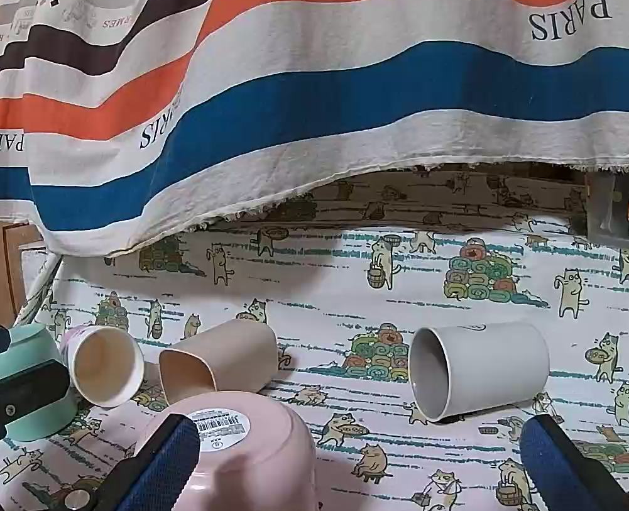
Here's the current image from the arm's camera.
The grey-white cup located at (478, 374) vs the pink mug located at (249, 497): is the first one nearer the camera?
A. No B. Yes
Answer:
A.
